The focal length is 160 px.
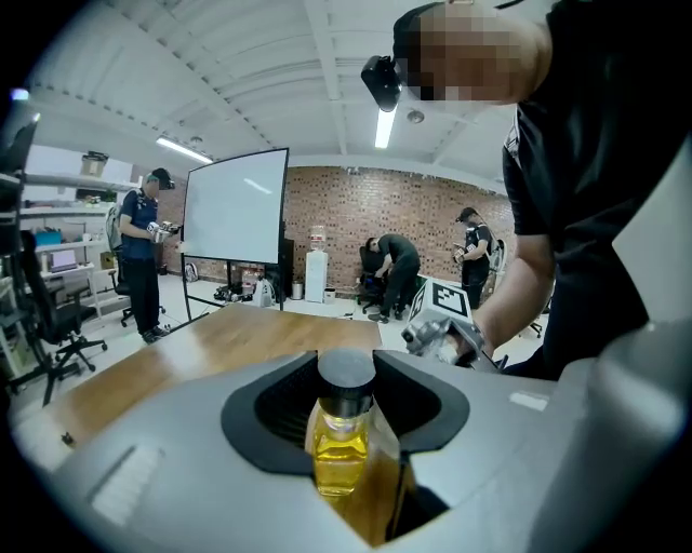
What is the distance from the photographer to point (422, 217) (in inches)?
112.42

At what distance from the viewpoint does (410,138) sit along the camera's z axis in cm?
232.2

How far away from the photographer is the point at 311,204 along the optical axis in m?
2.959

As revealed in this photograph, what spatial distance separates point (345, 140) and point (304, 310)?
117.11 inches

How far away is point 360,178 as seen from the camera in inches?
111.79

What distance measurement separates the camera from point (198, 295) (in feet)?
7.917

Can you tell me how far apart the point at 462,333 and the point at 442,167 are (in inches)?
152.93

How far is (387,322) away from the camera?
92.04 inches

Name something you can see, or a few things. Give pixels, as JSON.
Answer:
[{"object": "bottle", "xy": [342, 445]}]

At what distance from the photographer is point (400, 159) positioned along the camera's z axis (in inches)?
108.28

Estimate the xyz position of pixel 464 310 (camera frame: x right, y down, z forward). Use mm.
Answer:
(156, 48, 187)

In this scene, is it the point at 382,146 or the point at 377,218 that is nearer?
the point at 382,146

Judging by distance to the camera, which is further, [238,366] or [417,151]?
[417,151]

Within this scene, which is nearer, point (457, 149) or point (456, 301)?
point (456, 301)

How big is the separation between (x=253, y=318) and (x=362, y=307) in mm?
2420

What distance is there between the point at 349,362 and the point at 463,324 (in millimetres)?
165

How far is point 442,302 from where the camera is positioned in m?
0.194

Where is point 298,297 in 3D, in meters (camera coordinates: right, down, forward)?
(-0.868, 0.418, 2.888)
